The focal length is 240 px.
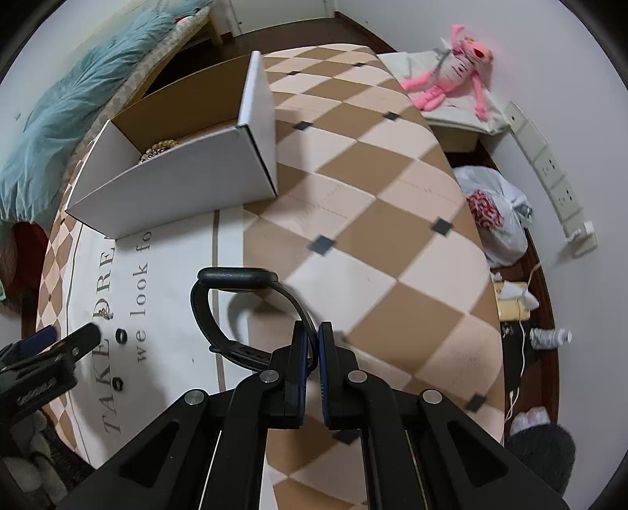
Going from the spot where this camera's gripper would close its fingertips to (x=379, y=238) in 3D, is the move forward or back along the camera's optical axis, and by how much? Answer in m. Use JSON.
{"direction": "forward", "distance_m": 0.021}

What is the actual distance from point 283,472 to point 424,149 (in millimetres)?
260

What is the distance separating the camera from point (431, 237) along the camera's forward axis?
0.146 metres

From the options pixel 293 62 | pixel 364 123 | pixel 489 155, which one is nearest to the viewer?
pixel 364 123

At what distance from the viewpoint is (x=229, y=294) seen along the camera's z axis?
0.498ft

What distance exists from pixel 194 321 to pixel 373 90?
0.270m

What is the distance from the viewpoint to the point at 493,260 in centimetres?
51.7

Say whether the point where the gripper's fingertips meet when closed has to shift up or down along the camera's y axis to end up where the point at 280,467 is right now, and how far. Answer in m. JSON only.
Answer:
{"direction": "down", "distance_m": 0.090}

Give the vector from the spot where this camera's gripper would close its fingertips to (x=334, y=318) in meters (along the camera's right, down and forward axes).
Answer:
(0.012, -0.006, 0.010)

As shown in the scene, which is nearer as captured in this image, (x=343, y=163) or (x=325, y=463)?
(x=325, y=463)

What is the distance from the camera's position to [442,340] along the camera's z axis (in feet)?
0.414

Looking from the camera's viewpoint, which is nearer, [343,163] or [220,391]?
[220,391]

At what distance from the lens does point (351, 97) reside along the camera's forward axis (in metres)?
0.198

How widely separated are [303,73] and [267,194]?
0.193 m

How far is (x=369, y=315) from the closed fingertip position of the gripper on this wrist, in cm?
3.5

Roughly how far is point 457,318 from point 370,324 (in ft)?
0.184

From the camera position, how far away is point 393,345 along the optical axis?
0.130 meters

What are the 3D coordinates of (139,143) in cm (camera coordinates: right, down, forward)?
(-19.8, -14.1, 19.8)

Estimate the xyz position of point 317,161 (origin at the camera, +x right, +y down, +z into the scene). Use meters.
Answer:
(0.004, -0.082, 0.175)

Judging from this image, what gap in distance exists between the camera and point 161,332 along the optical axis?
14.9 cm

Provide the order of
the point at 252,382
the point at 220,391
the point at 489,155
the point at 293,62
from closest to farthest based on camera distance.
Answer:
the point at 252,382 < the point at 220,391 < the point at 293,62 < the point at 489,155

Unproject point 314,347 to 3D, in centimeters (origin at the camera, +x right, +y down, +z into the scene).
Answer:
(0.2, 4.3, 12.4)

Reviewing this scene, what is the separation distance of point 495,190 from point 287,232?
1.913 feet

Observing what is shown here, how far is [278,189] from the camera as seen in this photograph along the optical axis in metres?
0.171

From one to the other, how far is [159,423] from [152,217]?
168 mm

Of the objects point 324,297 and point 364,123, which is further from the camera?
point 364,123

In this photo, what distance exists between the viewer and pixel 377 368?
0.127m
